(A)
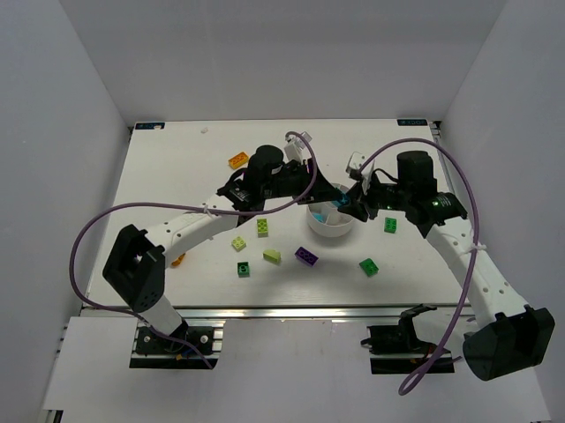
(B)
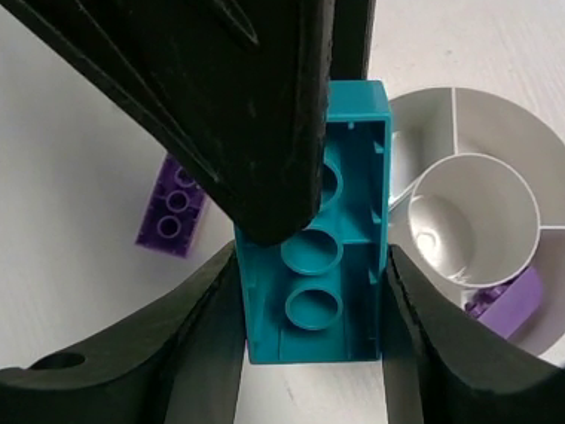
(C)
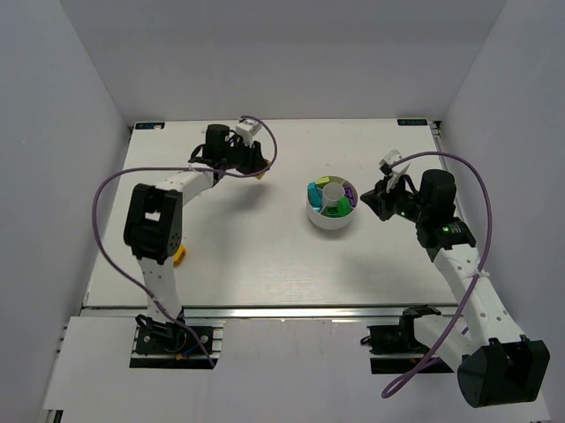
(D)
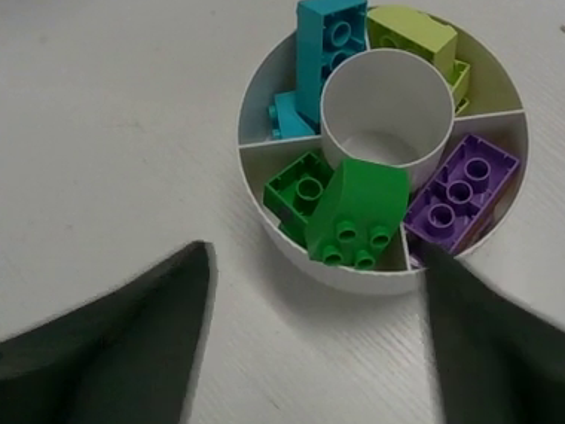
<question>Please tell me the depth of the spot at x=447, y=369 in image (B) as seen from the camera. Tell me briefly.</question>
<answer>About 71 millimetres from the camera.</answer>
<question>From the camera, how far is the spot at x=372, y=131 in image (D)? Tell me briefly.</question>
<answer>Around 309 millimetres.</answer>
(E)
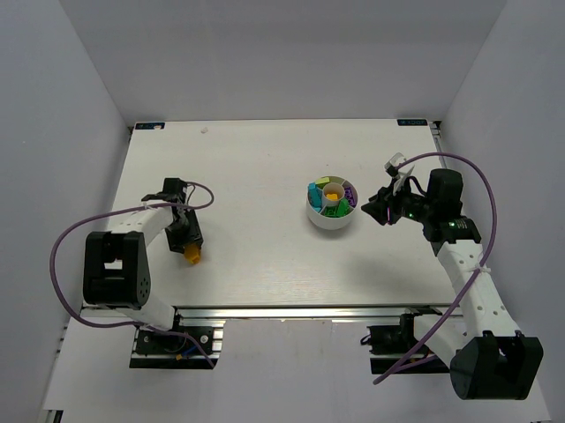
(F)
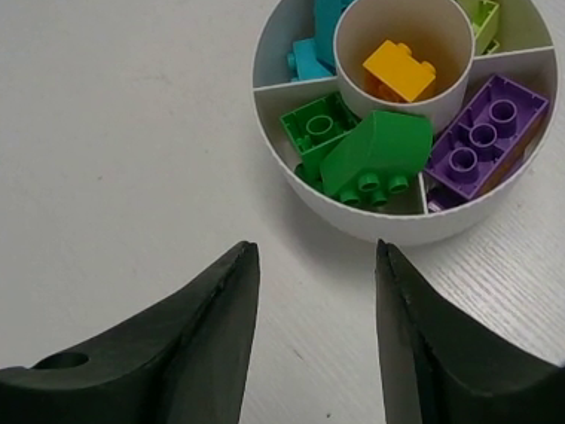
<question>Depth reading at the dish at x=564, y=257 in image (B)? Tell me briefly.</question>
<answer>It's about 302 millimetres away.</answer>
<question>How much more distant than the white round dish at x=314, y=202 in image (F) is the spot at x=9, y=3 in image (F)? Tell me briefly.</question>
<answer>Approximately 158 millimetres.</answer>
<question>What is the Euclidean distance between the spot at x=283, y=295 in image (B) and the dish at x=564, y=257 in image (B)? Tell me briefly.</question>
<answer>About 226 millimetres.</answer>
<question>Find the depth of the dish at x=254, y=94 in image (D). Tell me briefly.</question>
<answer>That's 309 millimetres.</answer>
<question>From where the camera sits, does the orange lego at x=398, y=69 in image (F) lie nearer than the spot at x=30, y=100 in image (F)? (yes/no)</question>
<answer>yes</answer>
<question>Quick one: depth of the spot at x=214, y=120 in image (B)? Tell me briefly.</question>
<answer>99 millimetres or so.</answer>
